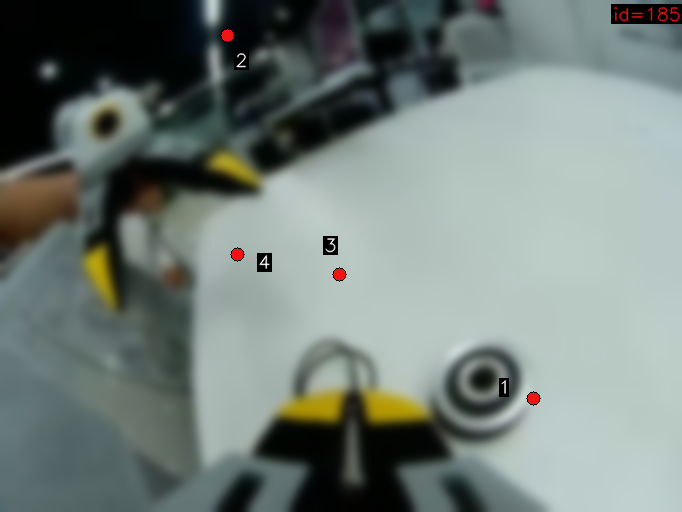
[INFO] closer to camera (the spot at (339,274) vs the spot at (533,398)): The spot at (533,398)
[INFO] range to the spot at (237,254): 12.3 inches
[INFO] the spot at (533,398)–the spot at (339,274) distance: 6.1 inches
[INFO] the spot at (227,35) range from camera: 114.1 inches
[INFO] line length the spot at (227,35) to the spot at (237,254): 172.5 inches
